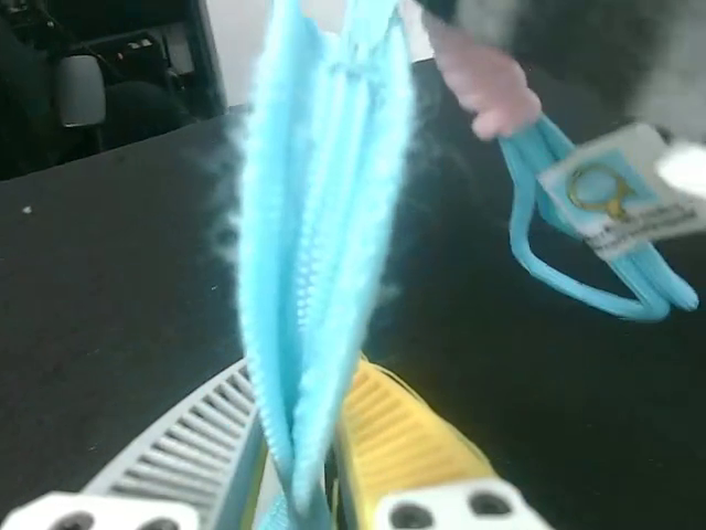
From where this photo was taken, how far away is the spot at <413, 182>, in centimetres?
about 37.6cm
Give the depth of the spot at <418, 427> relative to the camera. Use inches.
about 3.5in
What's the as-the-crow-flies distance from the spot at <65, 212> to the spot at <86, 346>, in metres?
about 0.133m
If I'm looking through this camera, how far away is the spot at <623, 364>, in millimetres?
about 266mm
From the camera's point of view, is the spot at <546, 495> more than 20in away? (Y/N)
N
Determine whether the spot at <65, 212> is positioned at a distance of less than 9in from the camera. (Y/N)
N
